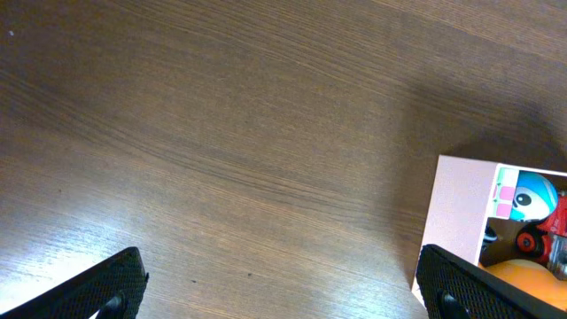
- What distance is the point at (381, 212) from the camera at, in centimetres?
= 37.3
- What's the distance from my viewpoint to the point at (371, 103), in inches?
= 14.2
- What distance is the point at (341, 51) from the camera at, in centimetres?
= 35.7
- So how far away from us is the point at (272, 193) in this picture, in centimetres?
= 37.1
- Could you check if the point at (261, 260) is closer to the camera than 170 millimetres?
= No.
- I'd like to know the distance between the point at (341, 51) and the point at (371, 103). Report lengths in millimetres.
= 74
